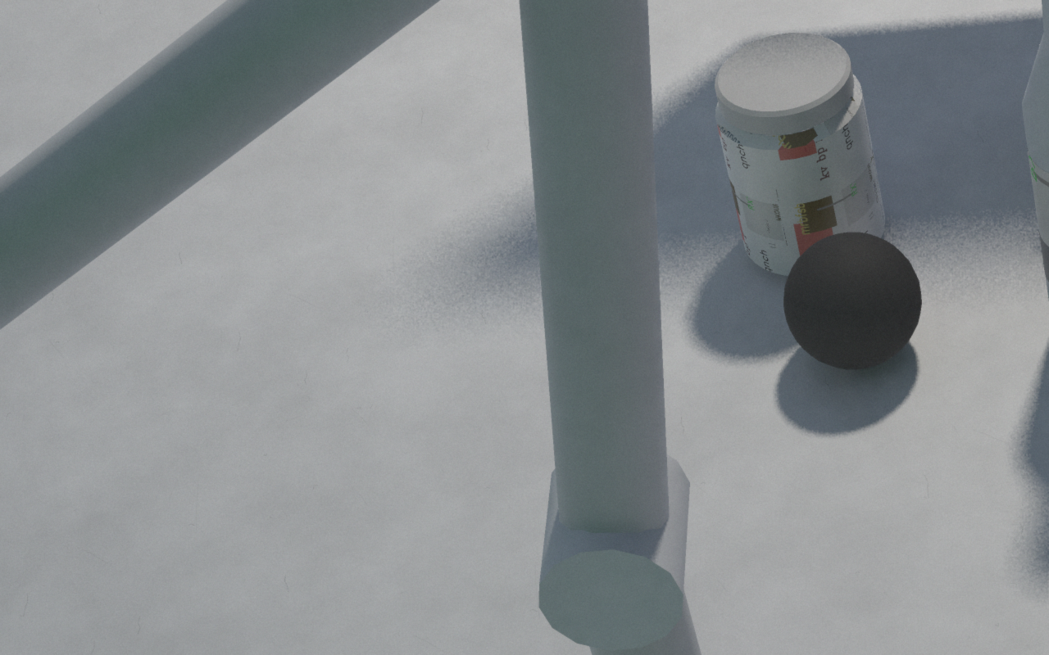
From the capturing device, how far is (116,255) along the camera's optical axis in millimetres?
1631

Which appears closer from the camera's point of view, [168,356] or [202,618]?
[202,618]

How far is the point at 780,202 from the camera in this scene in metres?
1.448

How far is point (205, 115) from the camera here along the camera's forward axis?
97.1cm

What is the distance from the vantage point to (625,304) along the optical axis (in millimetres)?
1034

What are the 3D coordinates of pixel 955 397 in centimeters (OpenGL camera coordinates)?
(20.6, -3.4, -139.6)

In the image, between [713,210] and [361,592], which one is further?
[713,210]

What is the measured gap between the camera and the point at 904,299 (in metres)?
1.388

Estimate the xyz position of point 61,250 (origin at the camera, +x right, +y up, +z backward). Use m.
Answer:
(-0.160, 0.026, -1.007)

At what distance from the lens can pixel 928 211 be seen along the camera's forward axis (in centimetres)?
150.4

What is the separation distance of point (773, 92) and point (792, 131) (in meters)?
0.023

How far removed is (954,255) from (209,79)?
603 millimetres

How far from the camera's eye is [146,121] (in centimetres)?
97.8

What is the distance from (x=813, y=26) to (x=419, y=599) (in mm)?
459

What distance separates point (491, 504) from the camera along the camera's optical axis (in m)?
1.411

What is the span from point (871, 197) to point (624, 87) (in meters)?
0.515

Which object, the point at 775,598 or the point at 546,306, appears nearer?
the point at 546,306

